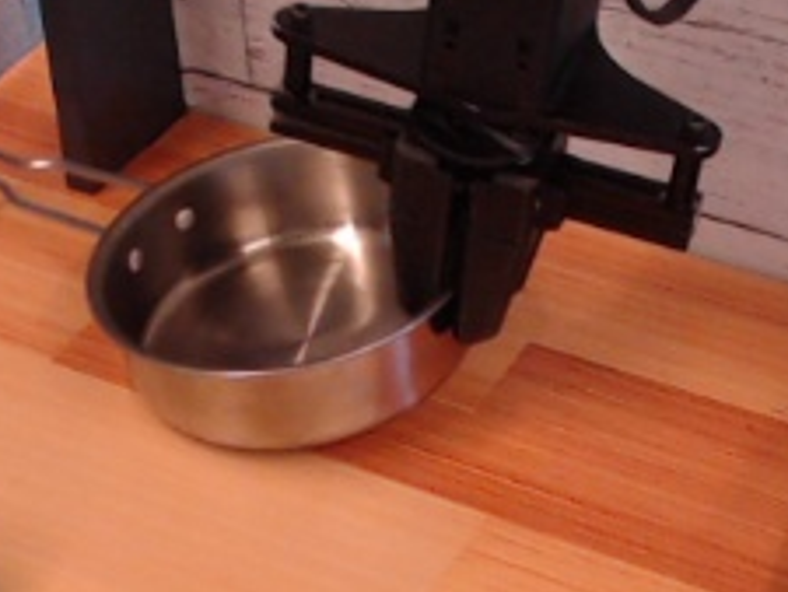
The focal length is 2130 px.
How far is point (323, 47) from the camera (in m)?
0.47
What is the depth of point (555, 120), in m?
0.46
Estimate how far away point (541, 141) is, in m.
0.49
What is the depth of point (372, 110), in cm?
49.0
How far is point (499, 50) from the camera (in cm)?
45.6
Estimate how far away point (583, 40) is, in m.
0.47
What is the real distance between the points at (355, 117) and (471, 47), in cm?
4.1
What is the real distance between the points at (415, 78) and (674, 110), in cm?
5.7
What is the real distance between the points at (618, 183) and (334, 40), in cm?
7.1
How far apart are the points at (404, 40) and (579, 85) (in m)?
0.04
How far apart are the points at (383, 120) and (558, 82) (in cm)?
4.7
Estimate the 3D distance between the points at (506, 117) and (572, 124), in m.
0.01
